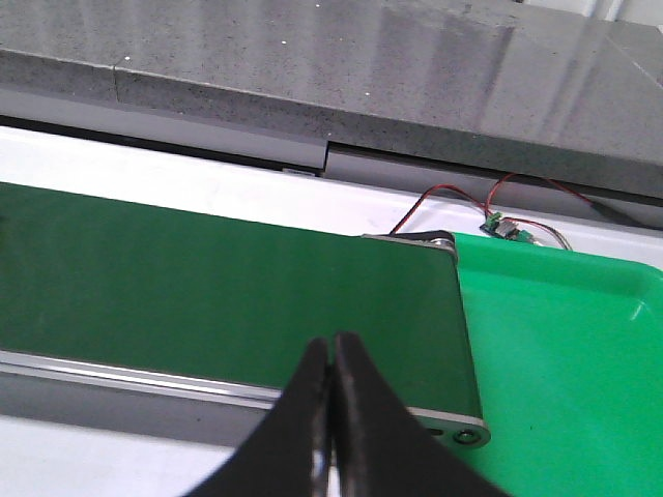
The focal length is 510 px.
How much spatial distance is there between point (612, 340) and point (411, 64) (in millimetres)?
399

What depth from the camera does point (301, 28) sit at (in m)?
0.702

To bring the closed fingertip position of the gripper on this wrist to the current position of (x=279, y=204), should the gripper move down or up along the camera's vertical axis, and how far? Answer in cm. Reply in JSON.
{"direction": "up", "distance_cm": 6.6}

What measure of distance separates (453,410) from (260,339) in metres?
0.123

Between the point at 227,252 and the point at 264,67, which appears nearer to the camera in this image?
the point at 227,252

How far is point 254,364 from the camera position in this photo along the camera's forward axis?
30.5cm

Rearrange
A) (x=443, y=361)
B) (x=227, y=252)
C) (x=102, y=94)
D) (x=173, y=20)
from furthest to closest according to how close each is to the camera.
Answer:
(x=173, y=20)
(x=102, y=94)
(x=227, y=252)
(x=443, y=361)

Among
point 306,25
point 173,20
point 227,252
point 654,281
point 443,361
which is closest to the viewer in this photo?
point 443,361

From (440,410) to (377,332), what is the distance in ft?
0.209

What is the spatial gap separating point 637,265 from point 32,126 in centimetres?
64.9

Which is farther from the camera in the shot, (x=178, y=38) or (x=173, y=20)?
(x=173, y=20)

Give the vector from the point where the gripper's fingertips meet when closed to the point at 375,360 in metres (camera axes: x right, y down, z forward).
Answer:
(0.027, 0.046, 0.203)

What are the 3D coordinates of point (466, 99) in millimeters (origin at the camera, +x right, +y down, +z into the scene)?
(160, -157, 590)

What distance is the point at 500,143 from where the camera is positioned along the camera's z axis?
532mm

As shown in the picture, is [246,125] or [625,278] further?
[246,125]

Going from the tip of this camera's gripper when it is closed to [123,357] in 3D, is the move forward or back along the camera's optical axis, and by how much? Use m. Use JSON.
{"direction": "forward", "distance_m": 0.180}

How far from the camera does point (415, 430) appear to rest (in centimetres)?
7.5

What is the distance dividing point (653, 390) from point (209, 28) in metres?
0.611

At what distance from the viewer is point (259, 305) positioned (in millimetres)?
342

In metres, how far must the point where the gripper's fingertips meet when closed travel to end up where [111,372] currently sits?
0.221

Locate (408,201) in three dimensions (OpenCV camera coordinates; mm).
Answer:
(92, -40, 580)

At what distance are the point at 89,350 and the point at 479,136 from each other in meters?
0.411

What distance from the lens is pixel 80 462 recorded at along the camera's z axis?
1.034ft

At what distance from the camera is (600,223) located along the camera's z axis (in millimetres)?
596

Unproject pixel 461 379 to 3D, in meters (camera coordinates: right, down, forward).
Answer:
(0.082, 0.088, 0.317)

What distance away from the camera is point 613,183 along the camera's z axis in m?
0.549

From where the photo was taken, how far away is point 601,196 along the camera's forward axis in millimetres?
581
